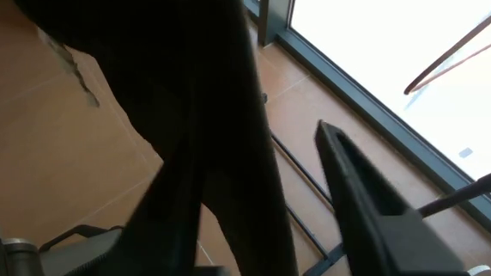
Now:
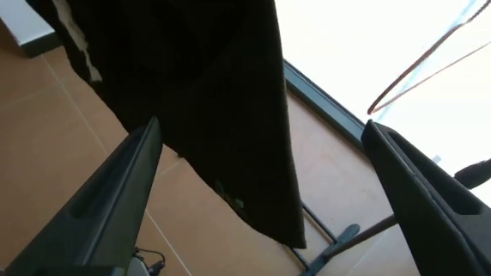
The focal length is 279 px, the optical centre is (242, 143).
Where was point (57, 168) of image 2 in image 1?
[82, 148]
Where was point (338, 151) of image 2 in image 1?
[363, 139]
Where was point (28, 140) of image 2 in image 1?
[55, 120]
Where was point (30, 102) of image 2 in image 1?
[57, 83]
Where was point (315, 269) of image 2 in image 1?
[333, 259]
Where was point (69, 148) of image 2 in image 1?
[94, 128]
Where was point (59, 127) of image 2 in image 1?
[84, 108]
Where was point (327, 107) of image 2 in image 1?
[353, 93]
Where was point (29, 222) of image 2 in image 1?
[57, 198]
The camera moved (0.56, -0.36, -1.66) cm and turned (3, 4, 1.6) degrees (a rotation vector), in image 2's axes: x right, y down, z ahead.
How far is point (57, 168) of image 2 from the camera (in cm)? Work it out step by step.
In image 1: (82, 148)
Lens distortion: small
With the camera's turn undone = (82, 148) rotated by (-3, -4, -1.6) degrees = (55, 168)
Disparity in x = 55 - 57 = -2 px, too small to triangulate
Depth ~ 125.0 cm
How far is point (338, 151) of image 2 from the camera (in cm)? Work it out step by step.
In image 1: (363, 139)
Lens distortion: small
With the camera's turn undone = (363, 139) rotated by (-3, -4, -1.6) degrees = (341, 151)
Disparity in x = 341 - 338 = 3 px, too small to triangulate
Depth ~ 130.5 cm
